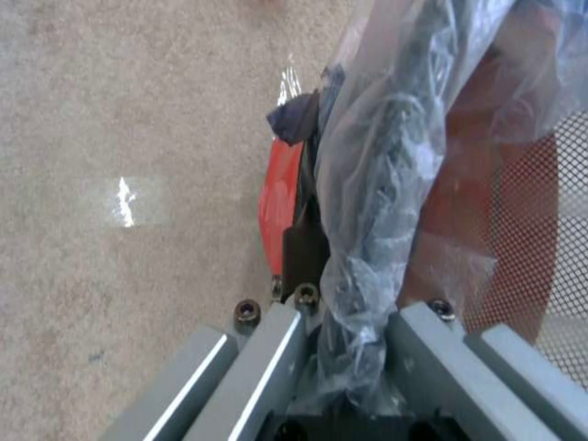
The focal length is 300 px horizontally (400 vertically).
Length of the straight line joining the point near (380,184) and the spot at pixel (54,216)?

~37 cm

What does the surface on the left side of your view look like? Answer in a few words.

Beige and speckled, like carpet or stone

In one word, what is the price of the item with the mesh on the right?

Unknown

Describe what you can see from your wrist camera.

Metal gripper fingers at the bottom of the view are around a bunched-up piece of clear plastic. To the right is something reddish-brown with a mesh panel, and a shiny red and black item is to the left of the plastic. A speckled beige surface fills the left side, with a small shiny clear patch on it.

